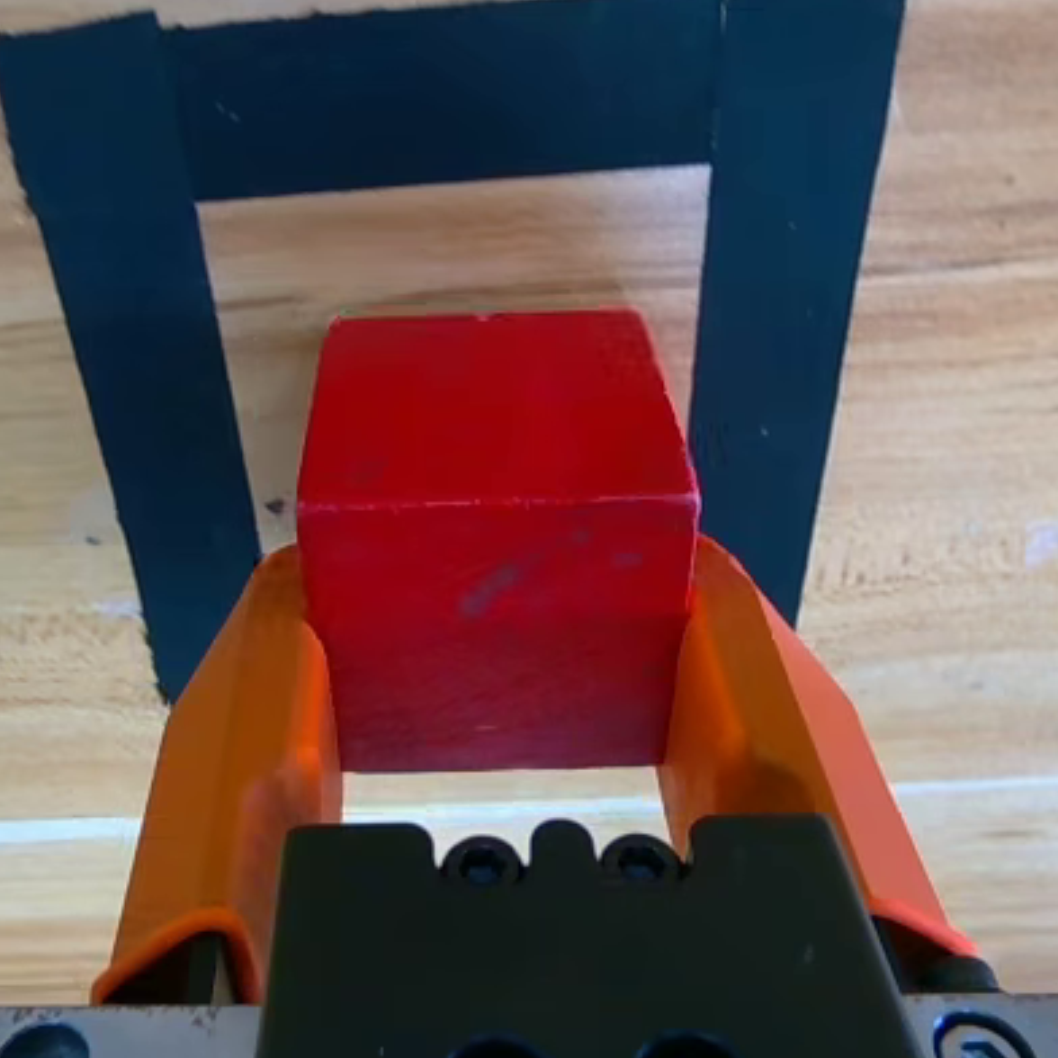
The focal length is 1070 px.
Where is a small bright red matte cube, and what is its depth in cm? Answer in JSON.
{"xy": [495, 468], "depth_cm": 10.6}
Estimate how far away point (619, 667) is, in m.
0.113
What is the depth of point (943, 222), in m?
0.130
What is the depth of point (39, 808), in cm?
18.9
